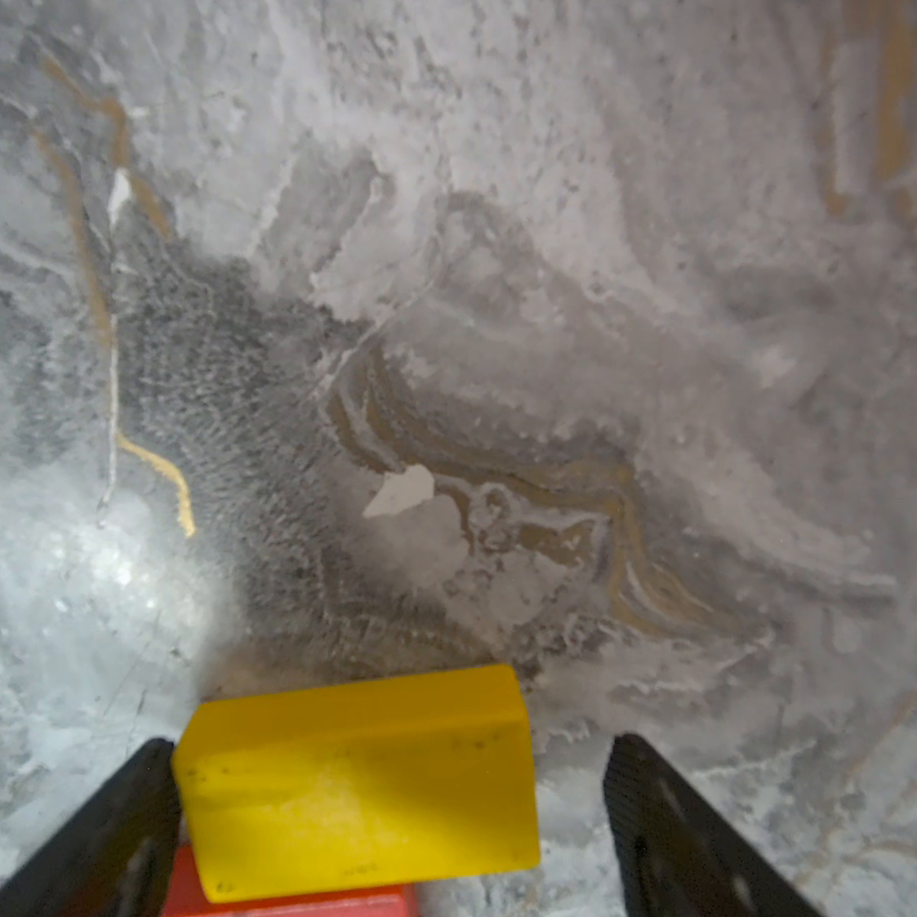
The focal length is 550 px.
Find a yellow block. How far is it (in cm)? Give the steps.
Location: (360, 783)
Edge pixels: (183, 807), (532, 764)
Apparent span = √((532 − 183)² + (807 − 764)²) = 352 px
Real span ≈ 5.5 cm
Depth = focal length × real span / apparent span = 550 × 5.5 / 352 = 8.6 cm
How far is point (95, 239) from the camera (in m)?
0.085
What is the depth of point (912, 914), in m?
0.110
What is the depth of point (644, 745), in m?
0.087
